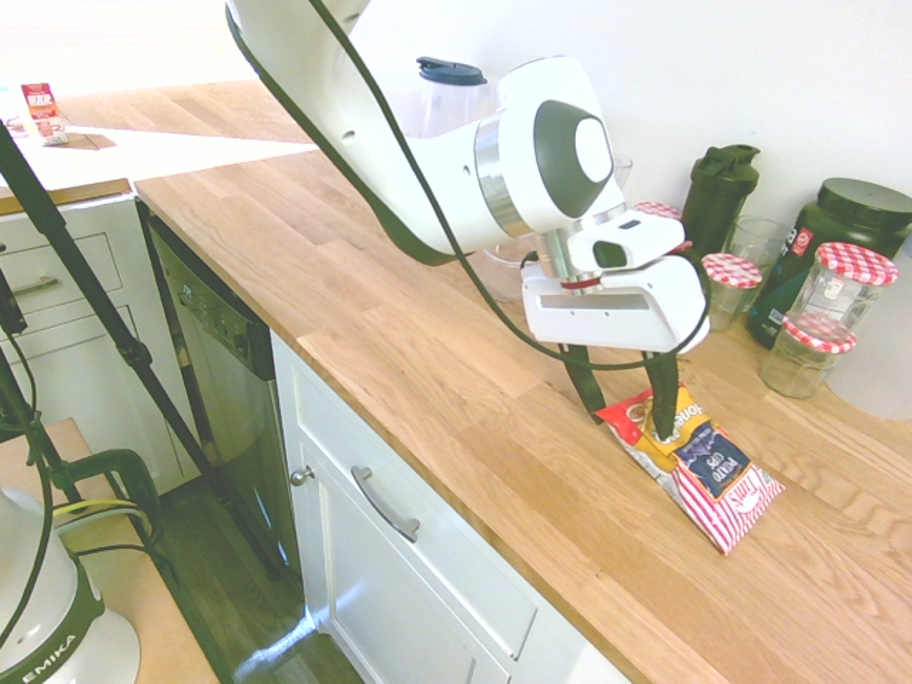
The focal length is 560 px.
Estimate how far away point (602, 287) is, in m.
0.492
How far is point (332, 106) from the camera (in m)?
0.352
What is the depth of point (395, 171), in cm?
41.6
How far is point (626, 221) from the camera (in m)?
0.470
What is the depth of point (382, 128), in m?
0.401
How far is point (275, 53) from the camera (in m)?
0.307
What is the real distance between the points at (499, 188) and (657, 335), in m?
0.185
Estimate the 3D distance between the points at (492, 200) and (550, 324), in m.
0.210
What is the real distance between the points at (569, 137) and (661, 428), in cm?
28.1
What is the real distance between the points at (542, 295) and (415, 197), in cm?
20.1
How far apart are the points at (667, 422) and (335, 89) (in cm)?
39.1
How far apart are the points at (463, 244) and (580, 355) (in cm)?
20.4
